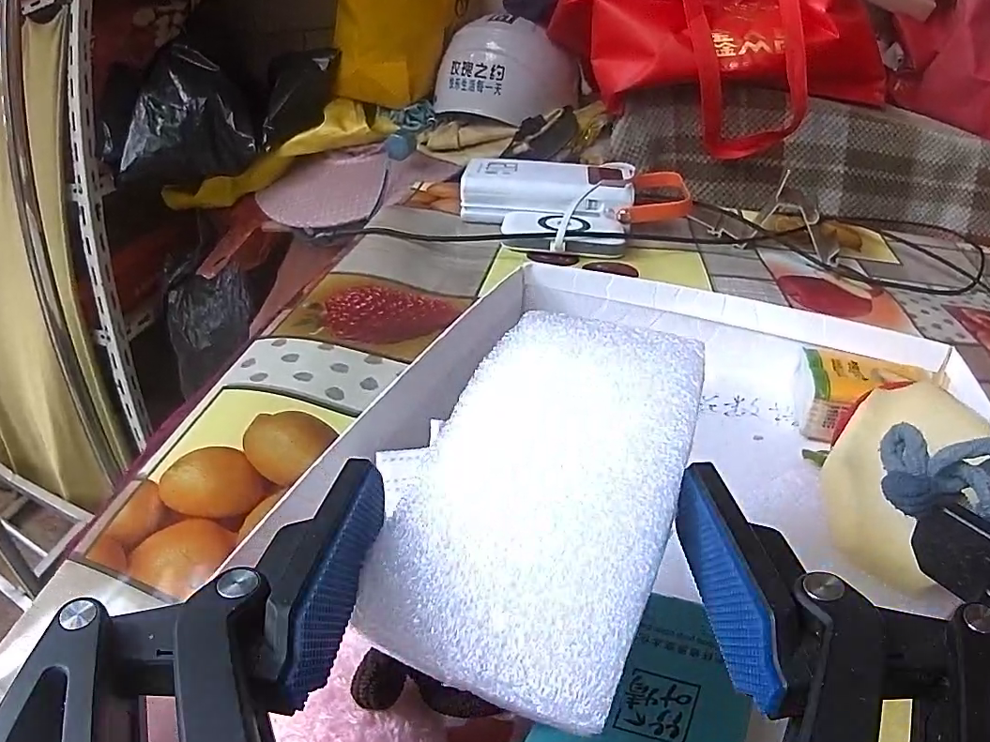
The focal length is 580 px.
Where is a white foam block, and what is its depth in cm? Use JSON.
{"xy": [511, 565], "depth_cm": 9.5}
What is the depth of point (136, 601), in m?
0.14
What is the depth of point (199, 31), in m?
0.72
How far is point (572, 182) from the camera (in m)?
0.47
